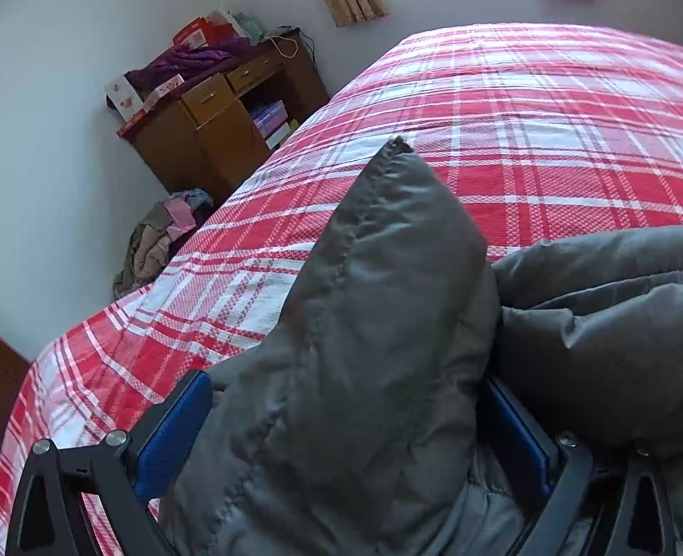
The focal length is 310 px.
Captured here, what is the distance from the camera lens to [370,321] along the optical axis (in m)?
0.08

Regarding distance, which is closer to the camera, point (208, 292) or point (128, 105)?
point (208, 292)

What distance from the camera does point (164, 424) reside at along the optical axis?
0.232 feet

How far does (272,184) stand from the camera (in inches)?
11.44

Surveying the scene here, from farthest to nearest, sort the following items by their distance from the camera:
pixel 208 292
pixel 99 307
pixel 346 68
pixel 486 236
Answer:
pixel 346 68 → pixel 99 307 → pixel 208 292 → pixel 486 236

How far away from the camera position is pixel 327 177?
250 millimetres

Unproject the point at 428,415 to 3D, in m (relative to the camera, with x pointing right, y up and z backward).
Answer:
(0.023, -0.036, -0.075)

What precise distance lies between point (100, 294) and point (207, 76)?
115.7 cm

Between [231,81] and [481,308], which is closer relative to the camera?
[481,308]

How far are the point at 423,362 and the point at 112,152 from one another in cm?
176.8

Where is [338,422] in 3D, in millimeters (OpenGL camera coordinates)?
(-1, -35, -70)

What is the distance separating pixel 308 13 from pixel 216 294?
2043 mm

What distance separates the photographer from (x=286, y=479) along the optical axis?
0.07 m

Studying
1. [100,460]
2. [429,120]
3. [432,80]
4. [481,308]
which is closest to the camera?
[100,460]

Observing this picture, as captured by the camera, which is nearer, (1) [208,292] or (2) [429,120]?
(1) [208,292]

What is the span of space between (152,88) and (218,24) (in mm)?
699

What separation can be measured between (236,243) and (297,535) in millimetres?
215

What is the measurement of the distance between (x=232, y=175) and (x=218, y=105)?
344 millimetres

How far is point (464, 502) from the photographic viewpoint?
6.7 centimetres

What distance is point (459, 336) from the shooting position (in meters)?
0.08

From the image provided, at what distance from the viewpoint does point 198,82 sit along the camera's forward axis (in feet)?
3.45

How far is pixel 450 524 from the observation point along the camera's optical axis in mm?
63

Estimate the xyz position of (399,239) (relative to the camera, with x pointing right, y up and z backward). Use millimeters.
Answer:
(15, 10, -80)
